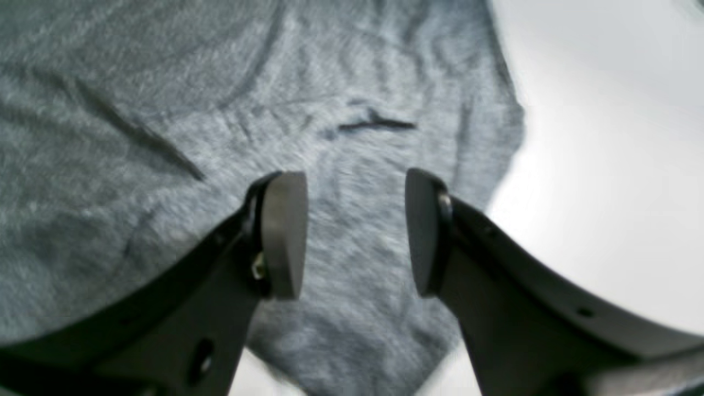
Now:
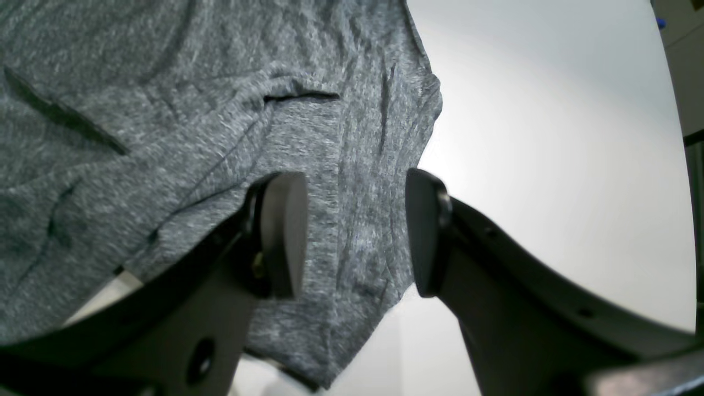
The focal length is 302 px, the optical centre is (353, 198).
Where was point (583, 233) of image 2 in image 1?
[681, 294]
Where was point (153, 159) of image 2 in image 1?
[226, 187]
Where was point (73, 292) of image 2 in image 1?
hidden
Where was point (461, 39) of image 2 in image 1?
[551, 63]
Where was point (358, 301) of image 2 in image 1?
[418, 350]
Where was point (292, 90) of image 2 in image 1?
[367, 118]
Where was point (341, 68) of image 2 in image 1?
[417, 94]
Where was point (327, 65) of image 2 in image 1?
[403, 90]
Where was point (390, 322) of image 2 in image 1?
[454, 379]
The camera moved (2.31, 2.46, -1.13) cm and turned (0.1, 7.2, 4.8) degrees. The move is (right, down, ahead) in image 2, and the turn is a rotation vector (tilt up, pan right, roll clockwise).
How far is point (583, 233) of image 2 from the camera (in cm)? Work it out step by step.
Match in image 1: (681, 294)
Lens distortion: too large to triangulate
Depth by eye ≈ 28.7 cm
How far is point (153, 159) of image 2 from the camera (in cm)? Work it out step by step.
Match in image 1: (226, 187)
Lens distortion: small
Without the rotation = (226, 187) rotated by (-0.1, -7.2, -4.8) degrees = (178, 200)
Shift in y = 200 - 159 = 41 px
Pixels from centre = 200 - 198 = 2 px
Depth = (focal length × move down - pixels from centre × move ahead) / shift = (302 × 2.46 - 2 × (-1.13)) / 41 = (742.92 - (-2.26)) / 41 = 745.18 / 41 = 18.2 cm
